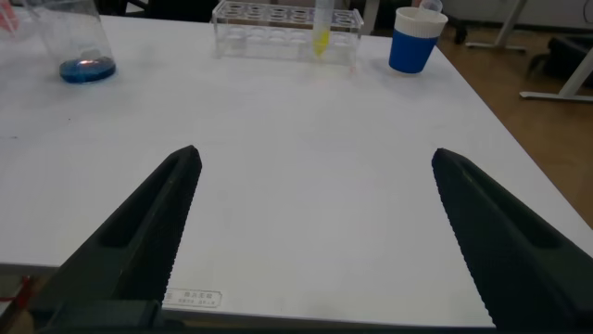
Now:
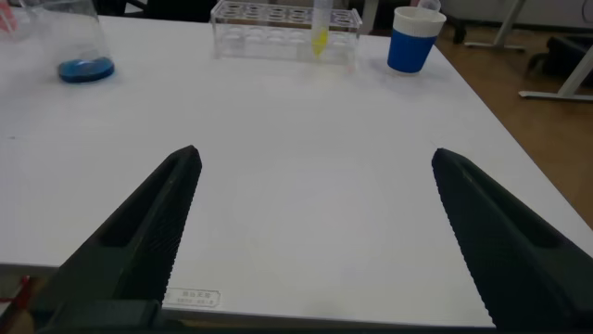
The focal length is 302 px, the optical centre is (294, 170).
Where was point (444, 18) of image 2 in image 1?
[445, 18]
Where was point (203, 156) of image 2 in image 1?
[203, 155]
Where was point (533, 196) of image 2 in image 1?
[534, 197]
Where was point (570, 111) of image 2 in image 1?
[571, 112]
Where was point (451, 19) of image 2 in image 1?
[452, 20]
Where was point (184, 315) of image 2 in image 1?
[186, 316]
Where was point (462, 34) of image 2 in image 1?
[463, 35]
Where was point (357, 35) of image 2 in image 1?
[358, 36]
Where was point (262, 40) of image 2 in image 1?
[264, 40]
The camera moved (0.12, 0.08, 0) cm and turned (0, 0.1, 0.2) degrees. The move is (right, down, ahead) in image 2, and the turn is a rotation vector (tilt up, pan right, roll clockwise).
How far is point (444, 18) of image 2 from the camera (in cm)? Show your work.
Match in image 1: (445, 18)
Lens distortion: small
Without the rotation = (445, 18) rotated by (0, -0.1, -0.2) degrees = (444, 18)
Parallax in x = 444 - 444 = 0 px, too small to triangulate
Depth ~ 45.2 cm
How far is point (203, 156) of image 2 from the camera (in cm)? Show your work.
Match in image 1: (203, 155)
Lens distortion: small
Without the rotation = (203, 155) rotated by (0, -0.1, -0.2) degrees = (202, 155)
Parallax in x = 202 - 203 = -1 px, too small to triangulate
Depth ~ 32.9 cm
